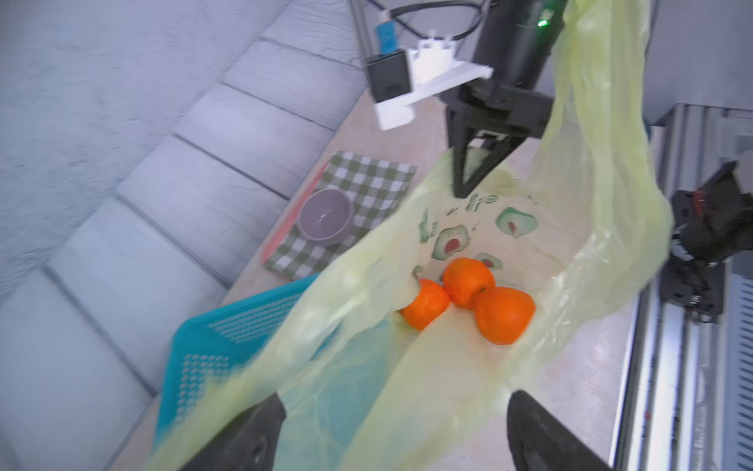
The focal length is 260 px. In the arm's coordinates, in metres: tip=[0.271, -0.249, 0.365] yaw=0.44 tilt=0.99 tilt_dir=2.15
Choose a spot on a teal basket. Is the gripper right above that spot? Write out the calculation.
Teal basket: pixel (218, 339)
Where the gripper would land: (435, 403)
Offset right in the image ~ -0.343 m
Offset up in the image ~ 0.088 m
Image right, in the arm's axes = (cos(yaw), sin(yaw)) = (cos(0.44), sin(0.44)) = (0.905, 0.426)
Image up, in the arm's axes = (-sin(yaw), cos(yaw)) = (-0.426, 0.905)
Move = offset right * image right + offset up * image up = -0.343 * (0.905, 0.426) + 0.088 * (-0.426, 0.905) = (-0.348, -0.066) m
Target = tip + move = (0.271, -0.249) + (-0.348, -0.066) = (-0.077, -0.315) m
Distance to move = sqrt((-0.348)**2 + (-0.066)**2) = 0.354 m
Lined up (within 0.02 m)? 0.354 >= 0.02, so no
